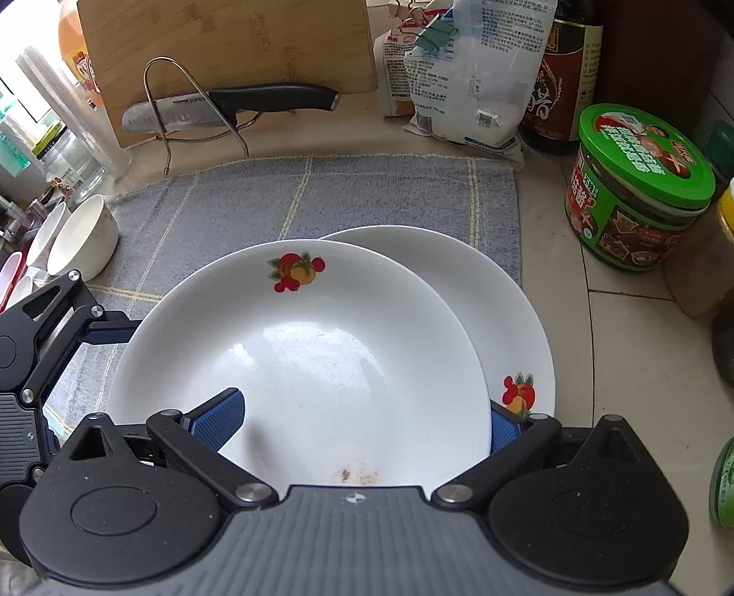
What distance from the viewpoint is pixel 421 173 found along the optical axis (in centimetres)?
25.4

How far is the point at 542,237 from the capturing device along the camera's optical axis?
8.22 inches

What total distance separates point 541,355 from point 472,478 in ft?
0.33

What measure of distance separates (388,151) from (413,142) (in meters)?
0.02

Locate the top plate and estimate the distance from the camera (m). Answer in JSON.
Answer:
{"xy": [312, 348], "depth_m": 0.156}

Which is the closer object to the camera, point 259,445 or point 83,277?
point 259,445

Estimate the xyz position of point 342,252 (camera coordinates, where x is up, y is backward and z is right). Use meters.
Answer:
(0.028, -0.150, -0.006)

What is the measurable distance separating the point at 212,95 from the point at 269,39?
0.08 meters

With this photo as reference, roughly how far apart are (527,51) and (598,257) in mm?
151

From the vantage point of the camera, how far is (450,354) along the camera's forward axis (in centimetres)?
12.3

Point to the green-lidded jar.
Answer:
[642, 183]

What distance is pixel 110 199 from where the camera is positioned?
0.38 meters

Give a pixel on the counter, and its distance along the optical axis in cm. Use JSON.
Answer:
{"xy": [619, 330], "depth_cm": 16.9}

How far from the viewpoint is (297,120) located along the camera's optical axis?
335 mm

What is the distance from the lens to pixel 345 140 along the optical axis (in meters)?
0.30

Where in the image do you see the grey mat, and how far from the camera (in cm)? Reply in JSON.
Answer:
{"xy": [285, 193], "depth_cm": 28.2}

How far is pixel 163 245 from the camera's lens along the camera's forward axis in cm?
29.9

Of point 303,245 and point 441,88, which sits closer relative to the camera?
point 303,245

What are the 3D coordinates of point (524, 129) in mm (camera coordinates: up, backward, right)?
(161, -238, 146)

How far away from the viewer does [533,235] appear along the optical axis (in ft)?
0.69
